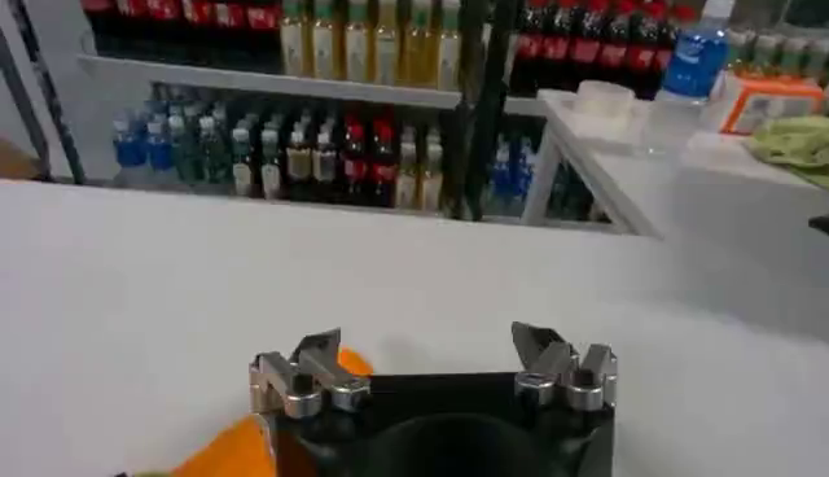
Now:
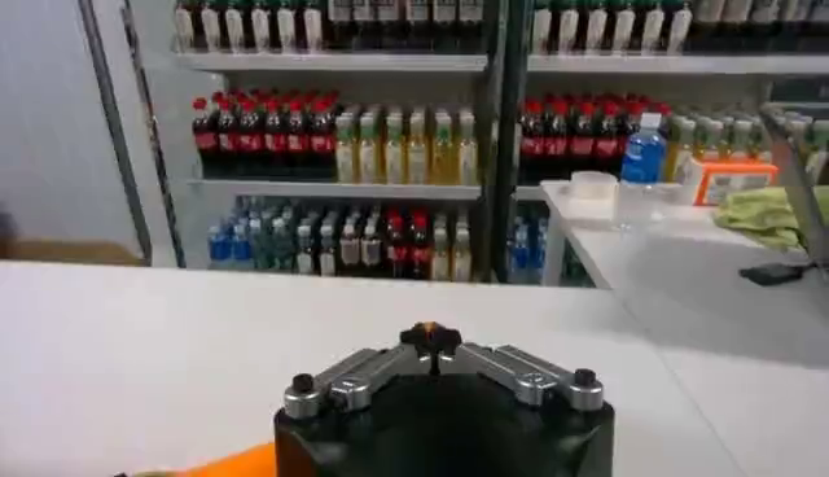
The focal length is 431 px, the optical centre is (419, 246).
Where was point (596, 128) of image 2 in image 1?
[605, 29]
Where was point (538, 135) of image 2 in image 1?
[536, 32]
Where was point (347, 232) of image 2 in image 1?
[296, 140]
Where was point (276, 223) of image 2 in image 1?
[204, 123]
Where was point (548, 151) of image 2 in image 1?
[546, 53]
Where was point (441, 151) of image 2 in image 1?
[415, 42]
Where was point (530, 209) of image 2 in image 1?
[510, 125]
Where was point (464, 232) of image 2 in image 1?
[436, 148]
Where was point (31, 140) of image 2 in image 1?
out of view
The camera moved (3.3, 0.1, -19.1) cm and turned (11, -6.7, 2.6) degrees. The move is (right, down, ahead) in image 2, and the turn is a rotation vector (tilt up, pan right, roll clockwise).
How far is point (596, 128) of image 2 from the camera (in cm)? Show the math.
Match in image 1: (605, 29)
Lens distortion: small
Without the rotation = (605, 29) rotated by (-11, 6.7, -2.6) degrees = (643, 107)
Disparity in x = 643 − 596 = 47 px
Pixels from centre = 643 − 419 = 224 px
Depth = (focal length × move right − pixels from centre × move ahead) / disparity = (431 × 3.3 − 224 × (-19.1)) / 47 = (1422.3 − (-4278.4)) / 47 = 5700.7 / 47 = 121.3 cm
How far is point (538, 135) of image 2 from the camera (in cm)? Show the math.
Match in image 1: (536, 32)
Lens distortion: small
Without the rotation = (536, 32) rotated by (-11, 6.7, -2.6) degrees = (573, 116)
Disparity in x = 573 − 538 = 35 px
Pixels from centre = 573 − 419 = 154 px
Depth = (focal length × move right − pixels from centre × move ahead) / disparity = (431 × 3.3 − 154 × (-19.1)) / 35 = (1422.3 − (-2941.4)) / 35 = 4363.7 / 35 = 124.7 cm
